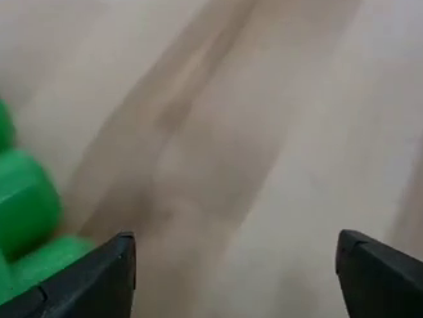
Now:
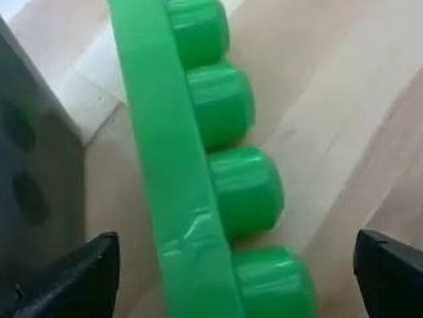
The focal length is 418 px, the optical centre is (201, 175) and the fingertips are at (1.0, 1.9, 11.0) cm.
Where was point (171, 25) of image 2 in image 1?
out of view
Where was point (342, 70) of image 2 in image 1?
[69, 85]
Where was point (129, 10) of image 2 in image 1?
out of view
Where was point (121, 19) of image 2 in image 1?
out of view
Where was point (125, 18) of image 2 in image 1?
out of view
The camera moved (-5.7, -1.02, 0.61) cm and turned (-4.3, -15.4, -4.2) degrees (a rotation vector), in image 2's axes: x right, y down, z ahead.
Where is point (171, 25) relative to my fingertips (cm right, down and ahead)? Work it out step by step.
In image 1: out of view, so can't triangulate
Depth ≈ 13.0 cm
Right of the camera = (x − centre x) × depth ÷ focal length = (171 − 201) × 13.0 ÷ 418 = -0.9 cm
Down from the camera = (y − centre y) × depth ÷ focal length = (25 − 175) × 13.0 ÷ 418 = -4.7 cm
Offset = (right, down, depth) − fingertips = (-0.9, -4.7, 13.0) − (1.0, 1.9, 11.0) = (-1.9, -6.6, 2.0) cm
Would the fingertips close on that exact spot? no
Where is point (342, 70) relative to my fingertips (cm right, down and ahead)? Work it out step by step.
In image 1: (69, 85)
Lens distortion: small
Corrected for the turn = (69, 85) rotated by (4.3, 15.4, 4.2) degrees = (192, 51)
Disparity in x = 192 − 342 = -150 px
Pixels from centre = 192 − 201 = -9 px
Depth = (focal length × move right − pixels from centre × move ahead) ÷ disparity = (418 × (-5.7) − (-9) × 0.61) ÷ (-150) = (-2382.6 − (-5.49)) ÷ (-150) = -2377.11 ÷ (-150) = 15.8 cm
Right of the camera = (x − centre x) × depth ÷ focal length = (342 − 201) × 15.8 ÷ 418 = 5.3 cm
Down from the camera = (y − centre y) × depth ÷ focal length = (70 − 175) × 15.8 ÷ 418 = -4.0 cm
Offset = (right, down, depth) − fingertips = (5.3, -4.0, 15.8) − (1.0, 1.9, 11.0) = (4.3, -5.9, 4.8) cm
Would the fingertips close on that exact spot? no
